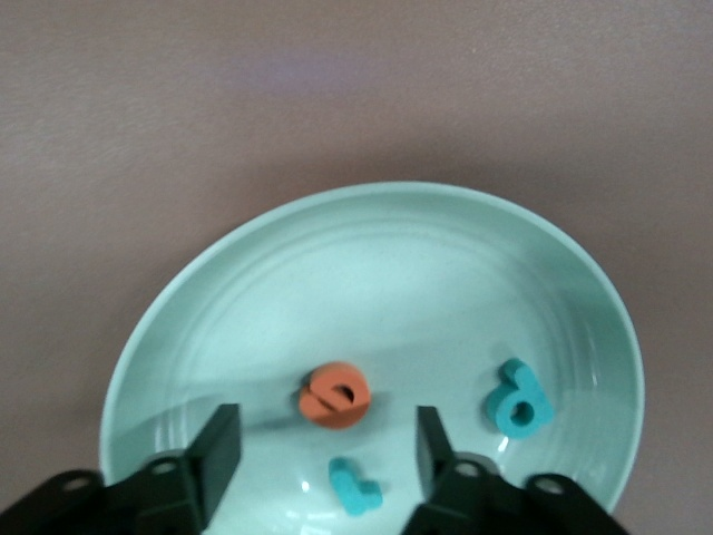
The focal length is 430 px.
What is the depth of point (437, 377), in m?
0.18
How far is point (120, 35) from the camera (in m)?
0.14
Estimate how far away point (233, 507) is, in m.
0.18
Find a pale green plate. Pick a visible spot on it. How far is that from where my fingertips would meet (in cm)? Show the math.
Where the fingertips would meet: pixel (330, 426), depth ≈ 16.4 cm
Pale green plate: pixel (223, 302), depth ≈ 15.3 cm
Ahead = object depth − fingertip depth = 15.3 − 16.4 = -1.1 cm
Right of the fingertips ≈ -3.7 cm
Down from the fingertips ≈ -4.8 cm
Straight-line distance = √(ahead² + right² + down²) = √((-1.1)² + (-3.7)² + (-4.8)²) = 6.2 cm
